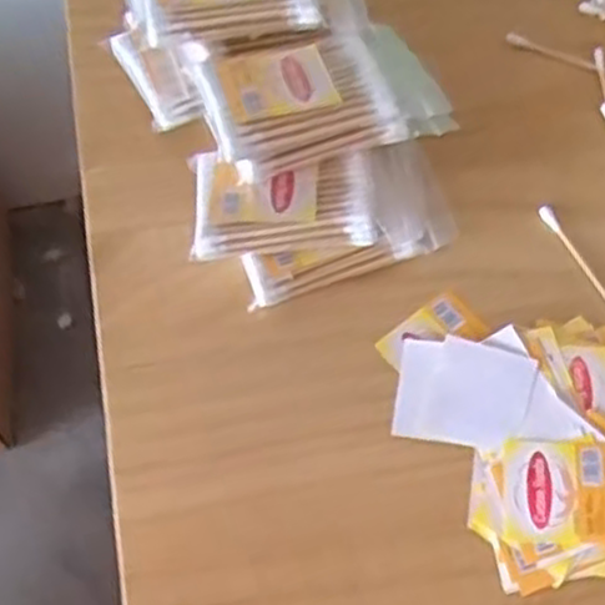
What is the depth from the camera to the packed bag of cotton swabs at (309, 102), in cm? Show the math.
Edge pixels: (209, 129), (431, 75)
True size across the line of sight ≈ 9.5 cm
Apparent size = √((431 - 209)² + (129 - 75)²) = 228 px
Focal length ≈ 910 px
Depth = focal length × true size / apparent size = 910 × 9.5 / 228 = 37.9 cm
